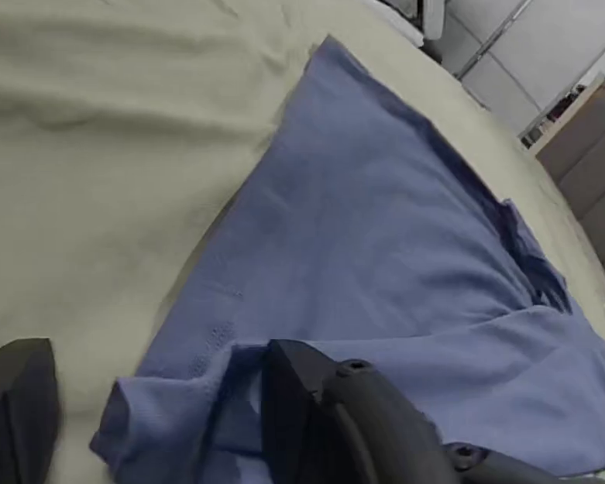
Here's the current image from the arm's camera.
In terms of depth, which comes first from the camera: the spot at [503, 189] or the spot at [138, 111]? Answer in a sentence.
The spot at [138, 111] is closer to the camera.
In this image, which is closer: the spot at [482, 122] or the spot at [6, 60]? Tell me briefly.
The spot at [6, 60].
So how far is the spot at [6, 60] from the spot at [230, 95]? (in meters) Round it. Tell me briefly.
Around 0.13 metres.
